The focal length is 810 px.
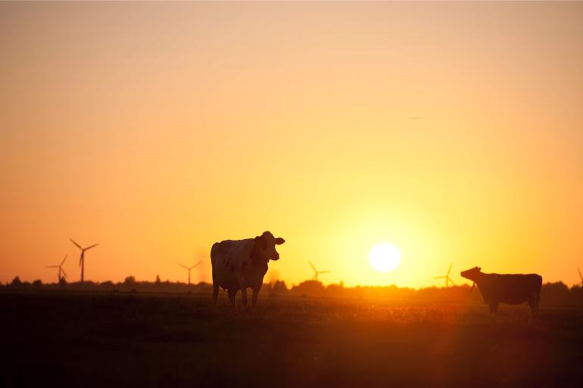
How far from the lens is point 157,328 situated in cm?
2572

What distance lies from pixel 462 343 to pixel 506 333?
11.0ft

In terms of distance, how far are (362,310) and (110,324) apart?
40.2 feet

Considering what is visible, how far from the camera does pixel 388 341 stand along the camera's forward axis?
2545 cm

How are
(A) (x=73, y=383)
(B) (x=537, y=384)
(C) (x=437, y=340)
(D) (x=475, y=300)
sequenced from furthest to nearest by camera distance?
(D) (x=475, y=300) > (C) (x=437, y=340) > (B) (x=537, y=384) > (A) (x=73, y=383)

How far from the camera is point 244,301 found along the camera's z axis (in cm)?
3173

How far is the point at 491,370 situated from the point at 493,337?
17.6 ft

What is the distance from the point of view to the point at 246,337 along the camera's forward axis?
24.5 metres

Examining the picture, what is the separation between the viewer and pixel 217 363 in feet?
68.7

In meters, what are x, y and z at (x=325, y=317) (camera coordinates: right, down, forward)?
(1.28, 4.57, 30.12)

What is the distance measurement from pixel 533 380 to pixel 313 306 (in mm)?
14150

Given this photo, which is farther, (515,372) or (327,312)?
(327,312)

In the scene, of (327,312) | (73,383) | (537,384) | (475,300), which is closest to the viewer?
(73,383)

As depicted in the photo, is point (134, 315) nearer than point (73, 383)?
No

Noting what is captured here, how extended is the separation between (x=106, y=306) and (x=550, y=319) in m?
20.0

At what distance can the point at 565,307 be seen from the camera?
203 feet

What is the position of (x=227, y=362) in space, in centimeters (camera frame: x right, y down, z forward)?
(-166, 437, 2108)

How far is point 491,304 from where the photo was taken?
43281 mm

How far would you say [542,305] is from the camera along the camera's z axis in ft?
217

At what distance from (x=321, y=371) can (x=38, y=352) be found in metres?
7.38

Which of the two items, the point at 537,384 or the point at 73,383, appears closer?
the point at 73,383

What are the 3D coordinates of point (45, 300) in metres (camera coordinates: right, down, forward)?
(-9.51, 4.13, 31.48)

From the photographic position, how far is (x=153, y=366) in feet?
67.2
